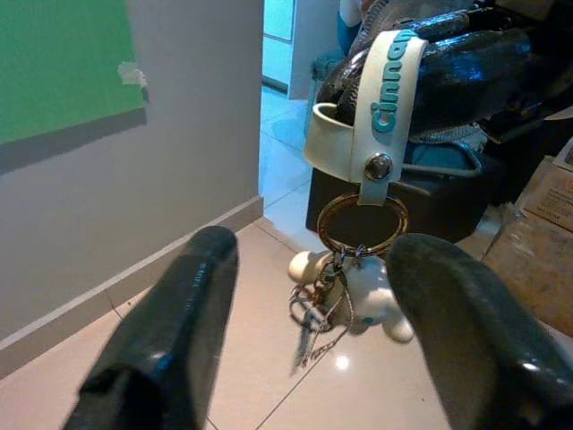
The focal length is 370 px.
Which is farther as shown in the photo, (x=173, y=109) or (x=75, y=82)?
(x=173, y=109)

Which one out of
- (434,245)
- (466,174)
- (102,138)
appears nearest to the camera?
(434,245)

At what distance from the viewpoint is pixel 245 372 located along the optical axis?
90.7 centimetres

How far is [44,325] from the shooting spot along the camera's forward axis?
0.883 m

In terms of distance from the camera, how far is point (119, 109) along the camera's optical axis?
778 millimetres

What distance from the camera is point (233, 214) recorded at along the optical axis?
4.110ft

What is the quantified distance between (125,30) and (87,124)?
20.2 centimetres

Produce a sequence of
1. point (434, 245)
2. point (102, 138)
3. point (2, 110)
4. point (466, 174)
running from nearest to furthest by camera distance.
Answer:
point (434, 245), point (2, 110), point (102, 138), point (466, 174)

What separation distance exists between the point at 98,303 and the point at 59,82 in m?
0.578

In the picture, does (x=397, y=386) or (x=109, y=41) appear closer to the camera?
(x=109, y=41)

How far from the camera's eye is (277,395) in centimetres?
86.9

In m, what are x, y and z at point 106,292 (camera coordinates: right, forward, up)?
(-0.492, 0.976, -0.204)

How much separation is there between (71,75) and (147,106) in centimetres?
18.1

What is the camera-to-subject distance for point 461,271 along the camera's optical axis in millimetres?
75

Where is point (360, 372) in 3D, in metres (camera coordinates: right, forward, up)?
(0.180, 0.913, -0.391)

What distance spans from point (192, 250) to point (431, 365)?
0.060 meters

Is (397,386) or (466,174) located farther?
(466,174)

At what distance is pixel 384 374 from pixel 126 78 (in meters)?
0.911

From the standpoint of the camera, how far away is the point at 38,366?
884mm

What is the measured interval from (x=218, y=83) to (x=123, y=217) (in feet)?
1.400

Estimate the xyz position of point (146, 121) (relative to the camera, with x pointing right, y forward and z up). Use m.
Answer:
(-0.334, 0.849, 0.223)

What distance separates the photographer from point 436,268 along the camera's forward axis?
0.082 metres

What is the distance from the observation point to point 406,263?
94 mm
